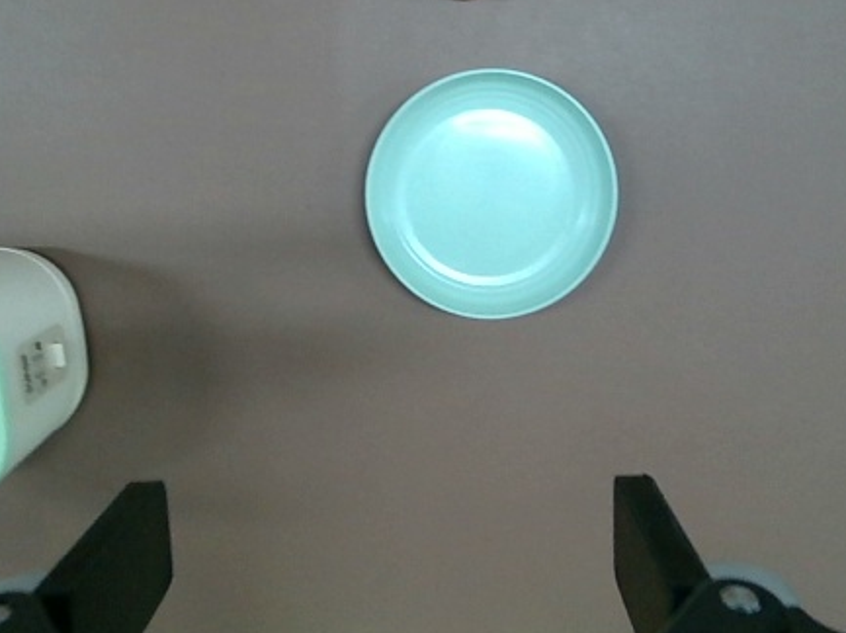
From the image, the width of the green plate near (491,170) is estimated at 0.198 m.
